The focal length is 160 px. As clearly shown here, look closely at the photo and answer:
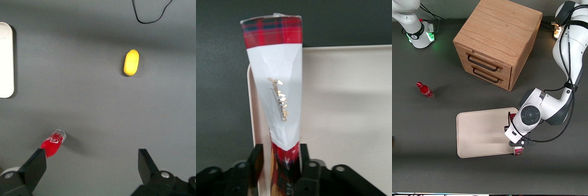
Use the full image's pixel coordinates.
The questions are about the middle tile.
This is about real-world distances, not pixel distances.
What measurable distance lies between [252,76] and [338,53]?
125 millimetres

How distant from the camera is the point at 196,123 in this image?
22.5 centimetres

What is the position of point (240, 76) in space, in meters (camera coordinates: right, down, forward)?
(-0.075, -0.030, 0.221)

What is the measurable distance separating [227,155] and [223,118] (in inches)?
2.25

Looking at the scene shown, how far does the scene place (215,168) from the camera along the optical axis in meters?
0.108

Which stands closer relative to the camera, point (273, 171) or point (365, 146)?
point (273, 171)

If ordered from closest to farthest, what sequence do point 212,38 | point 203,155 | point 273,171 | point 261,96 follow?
point 261,96
point 273,171
point 212,38
point 203,155

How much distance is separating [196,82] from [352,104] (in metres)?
0.226

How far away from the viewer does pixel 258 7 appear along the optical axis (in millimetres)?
210

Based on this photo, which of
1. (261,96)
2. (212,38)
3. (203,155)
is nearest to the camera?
(261,96)

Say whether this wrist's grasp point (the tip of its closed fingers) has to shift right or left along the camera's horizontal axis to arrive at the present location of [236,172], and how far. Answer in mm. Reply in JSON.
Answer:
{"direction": "left", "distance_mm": 24}

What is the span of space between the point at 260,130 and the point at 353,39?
18.7 cm

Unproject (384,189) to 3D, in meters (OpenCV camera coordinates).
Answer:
(0.150, 0.152, 0.262)

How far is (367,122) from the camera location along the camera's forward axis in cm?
24.4

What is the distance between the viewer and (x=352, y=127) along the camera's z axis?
0.244 meters

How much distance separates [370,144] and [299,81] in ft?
0.660

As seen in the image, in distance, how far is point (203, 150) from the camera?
0.231m

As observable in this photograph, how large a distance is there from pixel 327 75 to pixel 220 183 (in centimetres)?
18.3

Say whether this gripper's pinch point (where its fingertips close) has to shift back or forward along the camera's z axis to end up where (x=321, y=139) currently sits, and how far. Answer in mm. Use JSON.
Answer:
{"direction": "forward", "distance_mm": 80}

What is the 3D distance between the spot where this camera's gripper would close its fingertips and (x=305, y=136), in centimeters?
8.5

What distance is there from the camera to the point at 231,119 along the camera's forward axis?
8.98 inches

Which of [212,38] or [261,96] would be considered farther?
[212,38]

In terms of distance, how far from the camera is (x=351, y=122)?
24.2cm

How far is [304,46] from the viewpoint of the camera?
8.73 inches

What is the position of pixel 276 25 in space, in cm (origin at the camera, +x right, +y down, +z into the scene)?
(-1.1, -4.7, 10.2)

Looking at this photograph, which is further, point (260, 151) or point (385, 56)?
point (385, 56)

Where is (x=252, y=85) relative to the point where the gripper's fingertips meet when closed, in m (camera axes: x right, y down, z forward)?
(-0.043, -0.071, 0.059)
